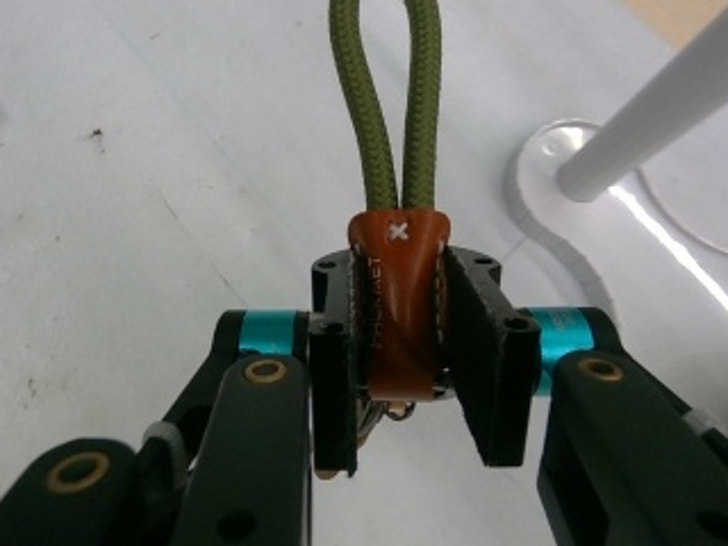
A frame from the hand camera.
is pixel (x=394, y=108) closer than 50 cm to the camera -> Yes.
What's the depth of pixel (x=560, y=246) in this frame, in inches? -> Maybe 8.5 in.
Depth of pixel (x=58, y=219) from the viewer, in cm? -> 21.5 cm.
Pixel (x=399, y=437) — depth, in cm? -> I'd estimate 20.3 cm.
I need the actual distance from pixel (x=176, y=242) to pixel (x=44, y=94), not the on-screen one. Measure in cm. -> About 10.0 cm.
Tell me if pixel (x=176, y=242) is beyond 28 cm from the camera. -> No.
